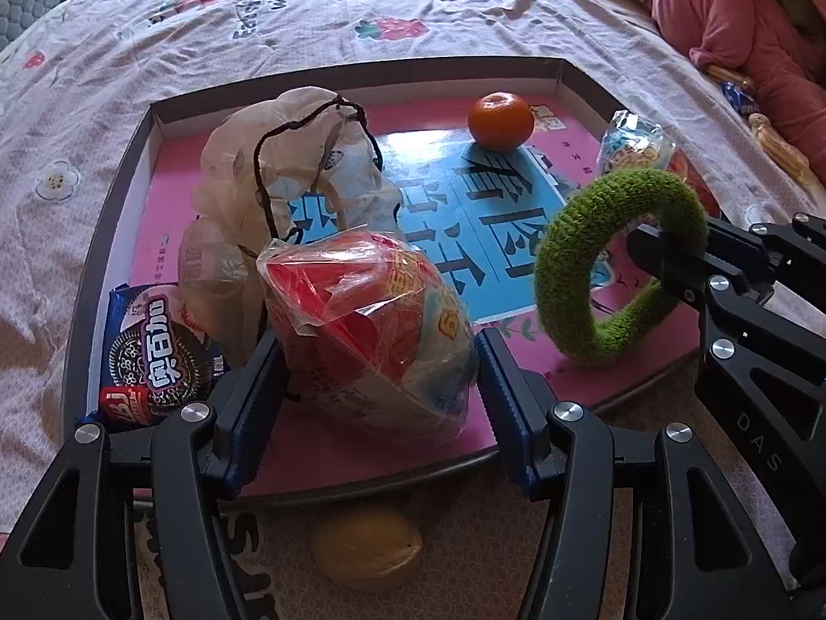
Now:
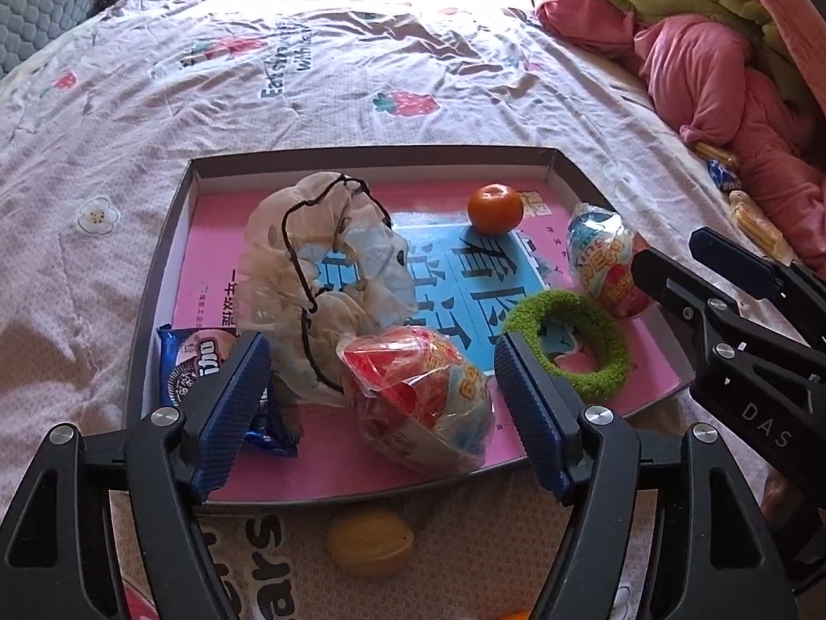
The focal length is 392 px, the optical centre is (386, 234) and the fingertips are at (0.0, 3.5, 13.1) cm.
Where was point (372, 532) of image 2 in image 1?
[368, 539]
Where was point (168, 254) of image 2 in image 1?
[122, 207]
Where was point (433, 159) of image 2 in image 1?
[425, 74]
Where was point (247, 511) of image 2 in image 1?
[223, 508]
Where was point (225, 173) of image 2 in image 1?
[188, 114]
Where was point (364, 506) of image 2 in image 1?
[357, 504]
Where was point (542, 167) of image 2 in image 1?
[549, 80]
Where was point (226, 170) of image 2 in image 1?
[189, 110]
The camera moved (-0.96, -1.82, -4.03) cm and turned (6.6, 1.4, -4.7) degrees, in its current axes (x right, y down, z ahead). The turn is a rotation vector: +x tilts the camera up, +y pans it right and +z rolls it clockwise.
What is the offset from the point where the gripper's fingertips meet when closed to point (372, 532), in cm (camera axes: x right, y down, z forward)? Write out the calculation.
Same point in image 1: (368, 539)
Lens distortion: too large to triangulate
Depth by eye ≈ 11.1 cm
Right of the camera ≈ -0.5 cm
Down from the camera ≈ 10.7 cm
From the fingertips = (right, down, depth) - fingertips = (-0.5, 10.7, 11.1) - (0.0, 3.5, 13.1) = (-0.5, 7.2, -2.0) cm
Is that point where the fingertips would close? no
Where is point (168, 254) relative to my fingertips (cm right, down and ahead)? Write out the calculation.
Same point in image 1: (122, 207)
Lens distortion: too large to triangulate
Depth by eye ≈ 20.5 cm
Right of the camera ≈ -12.8 cm
Down from the camera ≈ 1.2 cm
From the fingertips = (right, down, depth) - fingertips = (-12.8, 1.2, 20.5) - (0.0, 3.5, 13.1) = (-12.8, -2.3, 7.4) cm
Is that point where the fingertips would close? no
